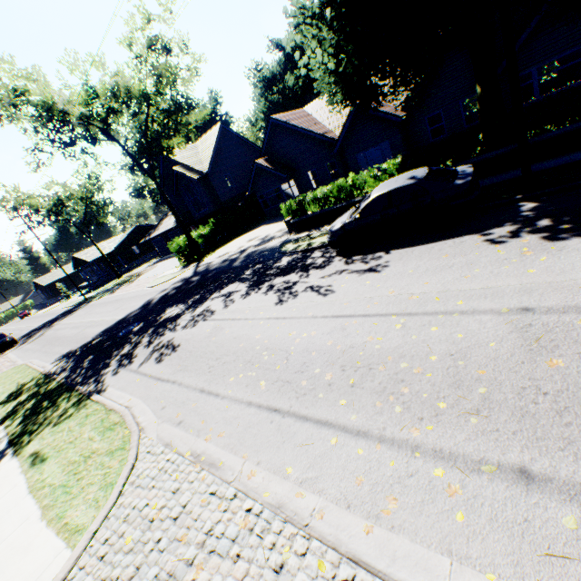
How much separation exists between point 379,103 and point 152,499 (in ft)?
51.1

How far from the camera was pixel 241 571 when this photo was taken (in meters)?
3.02

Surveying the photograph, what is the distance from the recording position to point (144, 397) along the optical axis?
746cm

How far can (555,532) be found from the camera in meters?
2.32

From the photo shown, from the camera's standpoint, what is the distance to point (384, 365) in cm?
472

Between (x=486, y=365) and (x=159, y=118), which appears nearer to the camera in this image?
(x=486, y=365)

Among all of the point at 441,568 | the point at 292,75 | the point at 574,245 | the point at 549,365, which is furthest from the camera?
the point at 292,75

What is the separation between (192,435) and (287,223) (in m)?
13.5

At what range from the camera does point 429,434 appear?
3.43 m

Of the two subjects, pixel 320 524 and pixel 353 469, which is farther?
pixel 353 469

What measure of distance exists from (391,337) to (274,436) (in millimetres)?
2629

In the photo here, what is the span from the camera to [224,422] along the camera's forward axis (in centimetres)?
520

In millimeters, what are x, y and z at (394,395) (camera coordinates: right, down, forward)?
(1479, 1492, 4133)

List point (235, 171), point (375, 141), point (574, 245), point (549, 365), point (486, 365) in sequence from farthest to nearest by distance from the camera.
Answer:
point (235, 171) → point (375, 141) → point (574, 245) → point (486, 365) → point (549, 365)

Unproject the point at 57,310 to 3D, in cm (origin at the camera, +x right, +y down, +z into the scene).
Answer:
(-3712, 311, 4631)

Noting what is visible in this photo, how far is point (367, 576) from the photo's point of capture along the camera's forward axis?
8.42 feet

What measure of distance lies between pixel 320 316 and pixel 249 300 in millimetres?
3958

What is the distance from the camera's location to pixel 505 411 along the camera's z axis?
3.29m

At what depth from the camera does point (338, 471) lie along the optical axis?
11.5ft

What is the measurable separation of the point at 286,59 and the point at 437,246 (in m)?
64.6

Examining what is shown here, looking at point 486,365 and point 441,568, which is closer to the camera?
point 441,568

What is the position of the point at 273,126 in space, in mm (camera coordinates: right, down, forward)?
(-1447, -14119, 25031)

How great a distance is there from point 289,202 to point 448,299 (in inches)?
521
